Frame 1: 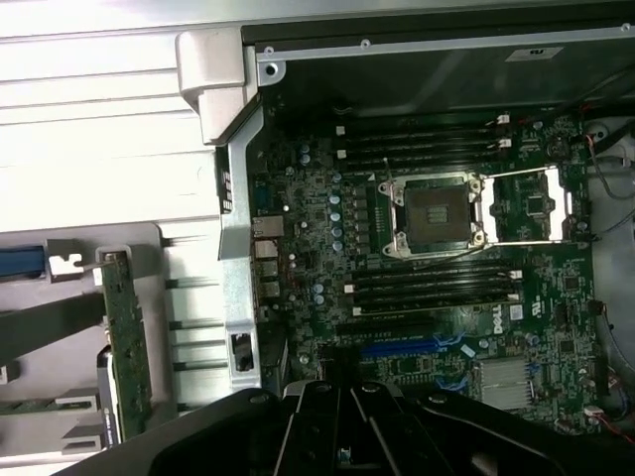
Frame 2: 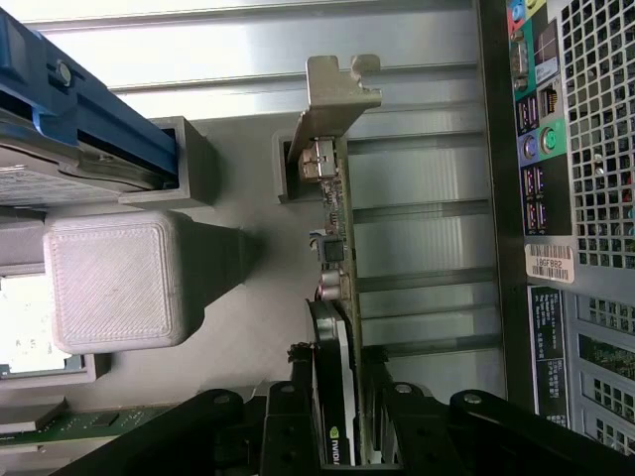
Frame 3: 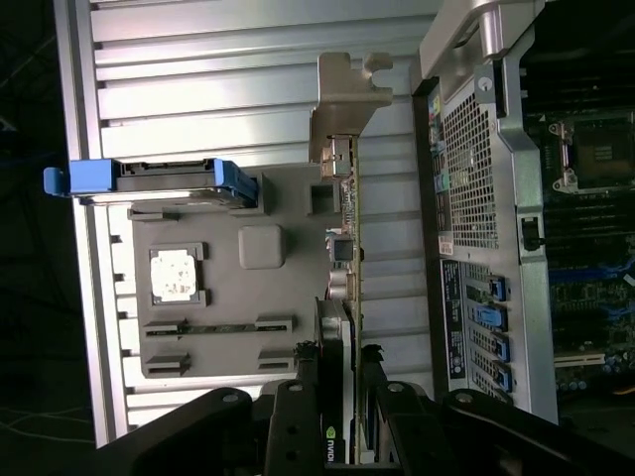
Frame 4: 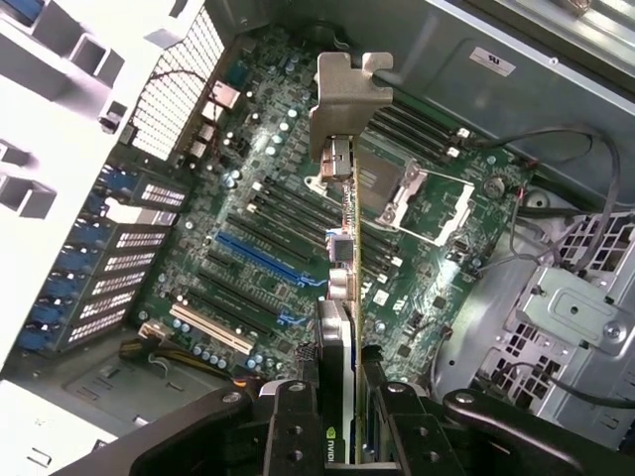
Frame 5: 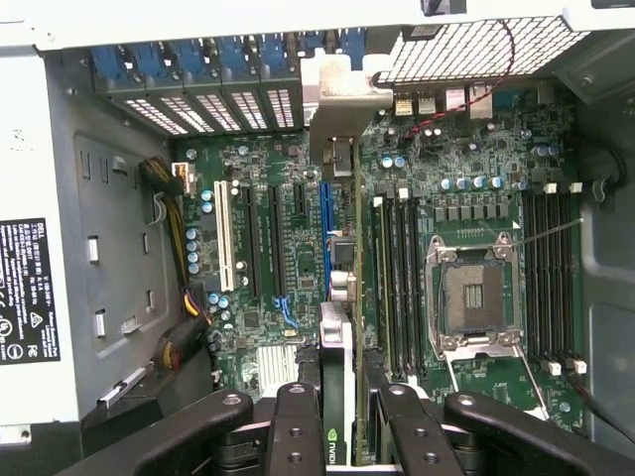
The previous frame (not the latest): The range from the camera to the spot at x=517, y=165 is 15 in.
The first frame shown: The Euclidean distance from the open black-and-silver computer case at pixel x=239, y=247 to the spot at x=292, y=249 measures 6 in.
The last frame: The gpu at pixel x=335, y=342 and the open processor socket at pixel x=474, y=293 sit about 9 in from each other.
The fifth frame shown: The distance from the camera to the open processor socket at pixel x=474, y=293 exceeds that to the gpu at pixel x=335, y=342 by 7 in.
